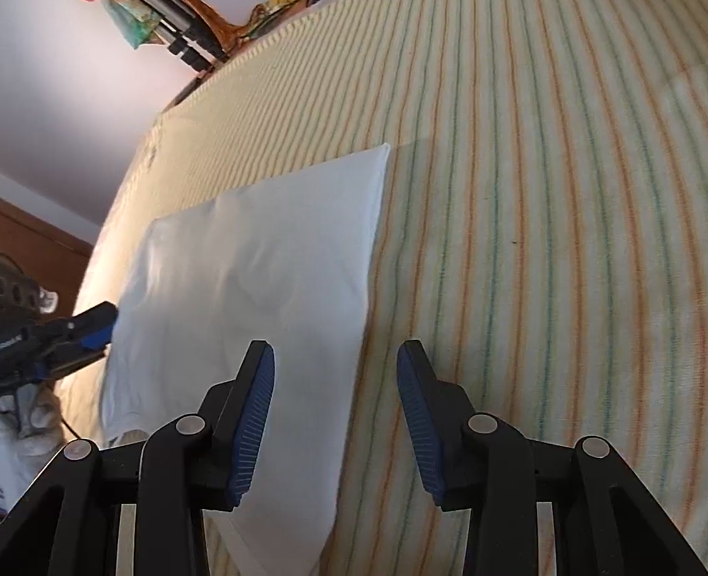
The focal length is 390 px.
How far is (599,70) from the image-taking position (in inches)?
3.98

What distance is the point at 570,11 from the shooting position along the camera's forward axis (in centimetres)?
11.4

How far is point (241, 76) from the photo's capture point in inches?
13.24

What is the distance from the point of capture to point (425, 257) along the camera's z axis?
0.424 feet

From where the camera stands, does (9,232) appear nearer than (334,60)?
No

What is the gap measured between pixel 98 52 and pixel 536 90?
2.443ft

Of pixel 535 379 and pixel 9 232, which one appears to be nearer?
pixel 535 379

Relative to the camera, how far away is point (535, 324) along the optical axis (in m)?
0.100

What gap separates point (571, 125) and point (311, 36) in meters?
0.244

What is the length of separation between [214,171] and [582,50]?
0.837 ft

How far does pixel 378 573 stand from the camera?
9.8cm

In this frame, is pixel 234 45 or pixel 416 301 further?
pixel 234 45

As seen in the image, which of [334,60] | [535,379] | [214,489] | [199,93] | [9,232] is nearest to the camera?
[214,489]

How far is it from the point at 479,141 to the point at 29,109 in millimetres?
1158

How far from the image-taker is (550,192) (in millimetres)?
108

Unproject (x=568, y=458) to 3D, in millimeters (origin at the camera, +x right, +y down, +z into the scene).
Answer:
(48, 39, 71)

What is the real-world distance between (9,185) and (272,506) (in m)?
1.876

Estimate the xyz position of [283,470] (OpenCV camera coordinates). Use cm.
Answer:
(-2.6, 7.0, 13.4)

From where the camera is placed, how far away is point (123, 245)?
369 millimetres

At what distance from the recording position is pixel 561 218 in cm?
10.4

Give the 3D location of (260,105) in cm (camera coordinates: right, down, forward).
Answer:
(-7.1, -13.9, 26.7)

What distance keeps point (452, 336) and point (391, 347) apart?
2.2 cm

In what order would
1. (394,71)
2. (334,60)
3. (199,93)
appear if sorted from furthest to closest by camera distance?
(199,93)
(334,60)
(394,71)
